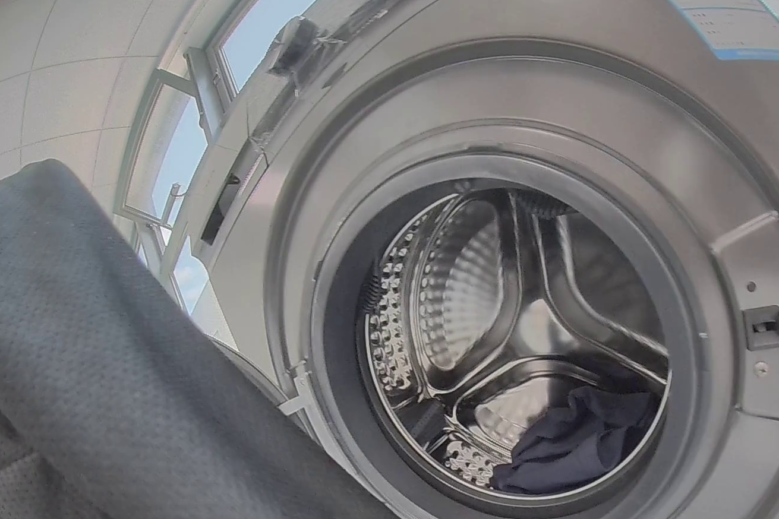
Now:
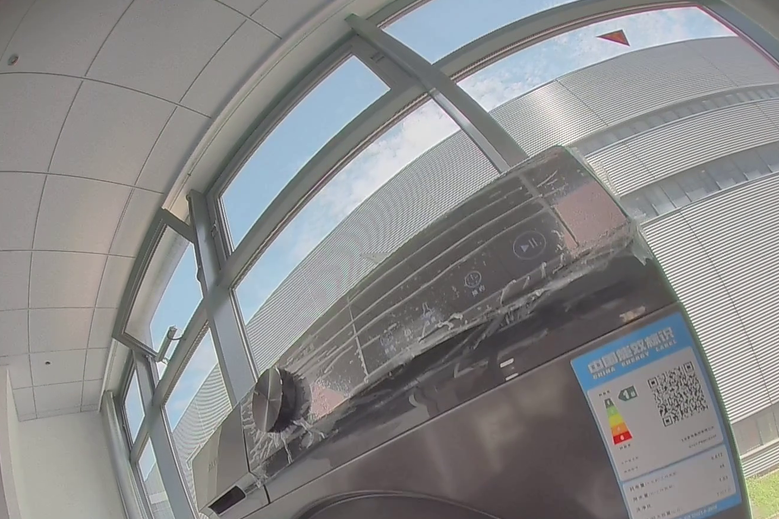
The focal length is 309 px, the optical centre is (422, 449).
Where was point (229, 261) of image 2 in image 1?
[235, 102]
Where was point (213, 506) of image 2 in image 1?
[206, 233]
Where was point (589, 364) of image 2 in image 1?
out of view
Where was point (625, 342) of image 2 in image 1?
out of view
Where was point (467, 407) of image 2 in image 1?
out of view
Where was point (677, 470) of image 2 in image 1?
out of view
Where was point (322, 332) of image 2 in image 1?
out of view
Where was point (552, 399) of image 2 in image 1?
out of view
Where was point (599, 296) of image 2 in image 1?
out of view
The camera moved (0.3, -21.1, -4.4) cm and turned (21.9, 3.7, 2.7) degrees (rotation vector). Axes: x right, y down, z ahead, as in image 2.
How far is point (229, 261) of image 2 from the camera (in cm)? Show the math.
In image 1: (235, 102)
Lens distortion: too large to triangulate
Depth ≈ 140.3 cm
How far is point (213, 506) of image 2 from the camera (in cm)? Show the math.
In image 1: (206, 233)
Lens distortion: too large to triangulate
Depth ≈ 37.8 cm
